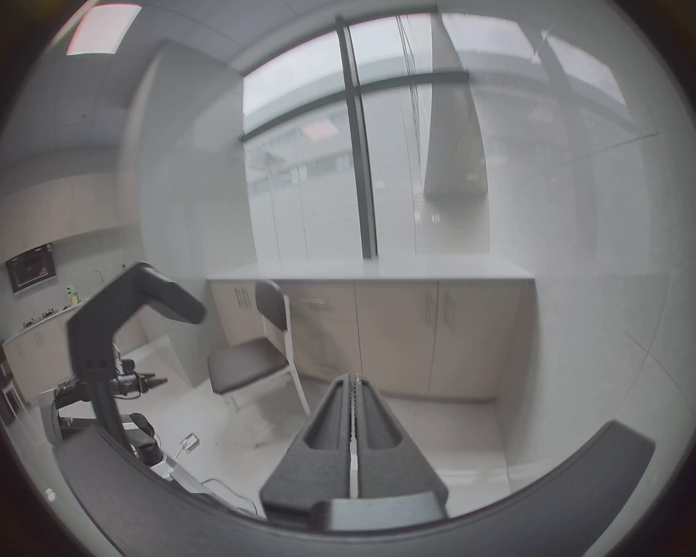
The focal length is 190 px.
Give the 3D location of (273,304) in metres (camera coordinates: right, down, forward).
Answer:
(-0.347, 0.120, 0.831)

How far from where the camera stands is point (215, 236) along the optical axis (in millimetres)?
1359

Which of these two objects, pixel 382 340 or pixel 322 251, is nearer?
pixel 382 340

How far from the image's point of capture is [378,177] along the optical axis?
3.878 ft

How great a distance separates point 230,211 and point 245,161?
1.900 ft

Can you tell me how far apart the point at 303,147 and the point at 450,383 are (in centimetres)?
192.6

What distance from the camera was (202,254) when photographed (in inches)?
49.31

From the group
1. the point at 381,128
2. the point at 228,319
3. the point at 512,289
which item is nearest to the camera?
the point at 512,289

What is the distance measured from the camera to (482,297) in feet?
2.245

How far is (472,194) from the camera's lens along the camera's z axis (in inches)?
40.01

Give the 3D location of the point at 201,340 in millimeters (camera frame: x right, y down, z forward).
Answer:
(-1172, 491, 1211)

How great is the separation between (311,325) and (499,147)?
144.4 cm

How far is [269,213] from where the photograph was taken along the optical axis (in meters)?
1.606

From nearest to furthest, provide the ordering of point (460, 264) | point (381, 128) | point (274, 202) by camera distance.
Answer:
point (460, 264) < point (381, 128) < point (274, 202)

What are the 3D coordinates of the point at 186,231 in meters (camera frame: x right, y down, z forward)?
(-1.221, -0.351, 1.118)

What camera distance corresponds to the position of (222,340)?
1398 mm

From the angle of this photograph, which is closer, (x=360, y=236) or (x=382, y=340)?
(x=382, y=340)

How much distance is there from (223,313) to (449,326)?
1588mm

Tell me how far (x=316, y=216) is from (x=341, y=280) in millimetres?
779

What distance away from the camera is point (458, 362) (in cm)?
79.6

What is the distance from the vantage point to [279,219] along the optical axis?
1.583m

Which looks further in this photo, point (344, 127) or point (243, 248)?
point (243, 248)

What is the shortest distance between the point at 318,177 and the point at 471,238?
3.928 ft
